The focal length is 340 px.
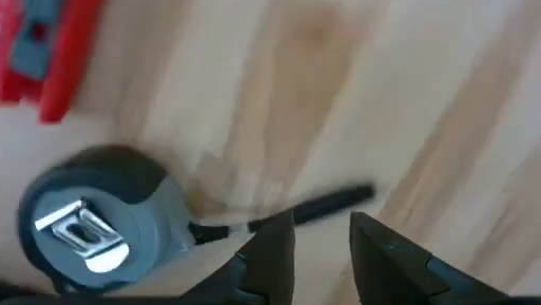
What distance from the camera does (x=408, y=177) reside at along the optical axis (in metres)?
0.154

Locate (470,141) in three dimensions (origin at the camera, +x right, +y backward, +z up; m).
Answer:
(0.089, -0.146, 0.005)

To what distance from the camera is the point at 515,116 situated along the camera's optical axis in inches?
5.55

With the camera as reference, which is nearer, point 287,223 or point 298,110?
point 287,223

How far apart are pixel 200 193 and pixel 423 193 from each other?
105mm

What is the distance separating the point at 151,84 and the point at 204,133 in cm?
2.9

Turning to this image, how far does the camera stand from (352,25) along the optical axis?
0.434 feet

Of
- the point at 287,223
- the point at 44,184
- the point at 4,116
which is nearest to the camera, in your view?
the point at 287,223

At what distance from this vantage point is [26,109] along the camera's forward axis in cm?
15.2

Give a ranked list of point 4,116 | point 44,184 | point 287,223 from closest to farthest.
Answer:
1. point 287,223
2. point 44,184
3. point 4,116

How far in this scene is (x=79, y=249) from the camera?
0.457 feet

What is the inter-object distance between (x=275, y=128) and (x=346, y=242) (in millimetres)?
69

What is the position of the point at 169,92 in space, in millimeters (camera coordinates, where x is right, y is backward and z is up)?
(-42, -146, 25)

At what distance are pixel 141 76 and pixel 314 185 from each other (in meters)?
0.088

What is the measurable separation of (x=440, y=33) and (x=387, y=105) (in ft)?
0.111

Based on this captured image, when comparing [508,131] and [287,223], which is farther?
[508,131]

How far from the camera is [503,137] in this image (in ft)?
0.475

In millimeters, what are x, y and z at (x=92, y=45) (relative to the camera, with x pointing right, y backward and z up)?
(-70, -140, 42)

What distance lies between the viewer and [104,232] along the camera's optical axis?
137mm

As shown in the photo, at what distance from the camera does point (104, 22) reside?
13.7 centimetres

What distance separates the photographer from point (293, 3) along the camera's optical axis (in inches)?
5.15

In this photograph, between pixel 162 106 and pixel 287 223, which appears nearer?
pixel 287 223

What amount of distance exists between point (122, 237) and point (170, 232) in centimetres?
1.8
